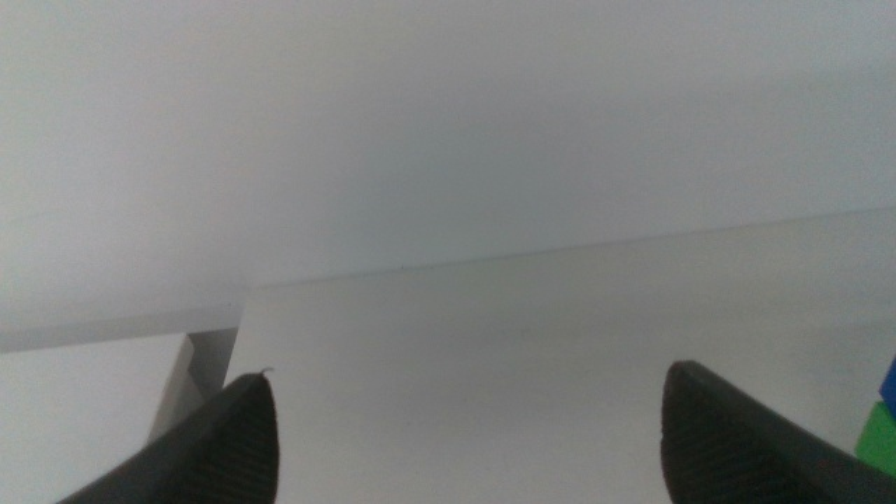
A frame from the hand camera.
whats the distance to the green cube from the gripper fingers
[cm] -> approx. 38.0 cm
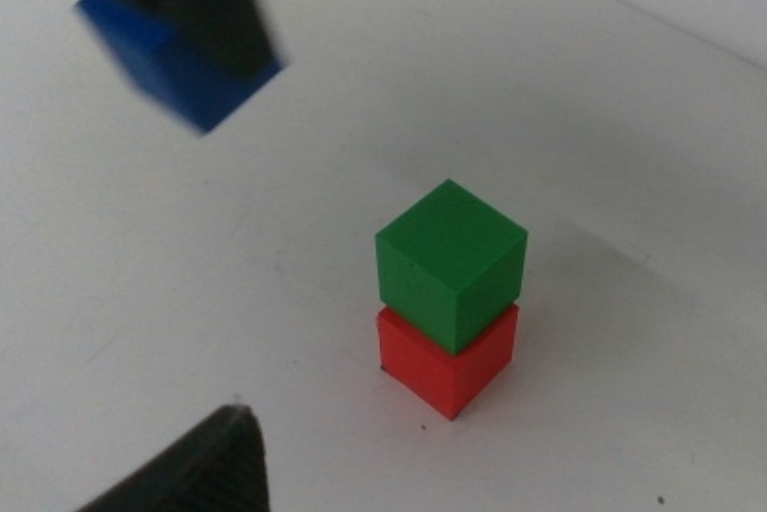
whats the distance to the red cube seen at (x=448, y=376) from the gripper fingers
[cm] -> approx. 28.9 cm
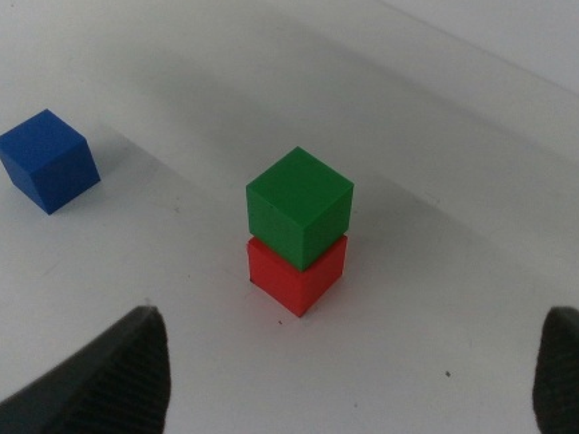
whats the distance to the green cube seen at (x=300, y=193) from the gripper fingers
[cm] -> approx. 25.5 cm
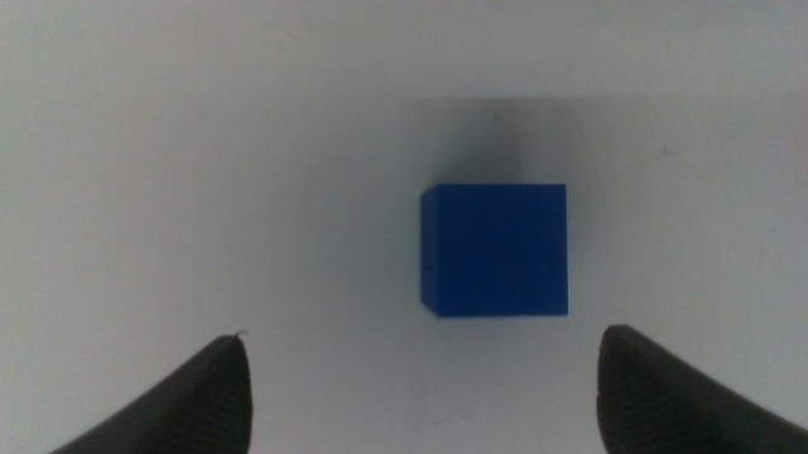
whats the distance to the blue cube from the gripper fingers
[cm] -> approx. 10.5 cm
